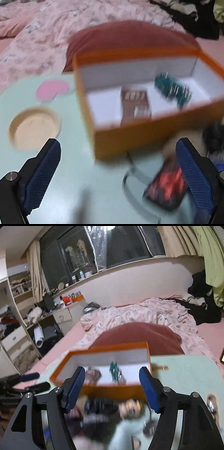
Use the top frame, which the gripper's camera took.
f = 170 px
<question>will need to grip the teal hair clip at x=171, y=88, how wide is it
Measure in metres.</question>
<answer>About 0.035 metres.</answer>
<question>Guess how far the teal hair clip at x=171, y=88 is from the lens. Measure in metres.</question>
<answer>About 0.264 metres.</answer>
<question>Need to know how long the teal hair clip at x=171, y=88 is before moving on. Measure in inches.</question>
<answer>About 2.7 inches.</answer>
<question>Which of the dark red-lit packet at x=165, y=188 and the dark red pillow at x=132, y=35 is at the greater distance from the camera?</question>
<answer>The dark red pillow.</answer>
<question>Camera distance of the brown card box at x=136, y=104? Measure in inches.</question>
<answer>About 9.3 inches.</answer>
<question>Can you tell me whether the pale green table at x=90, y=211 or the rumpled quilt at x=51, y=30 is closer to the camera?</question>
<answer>The pale green table.</answer>
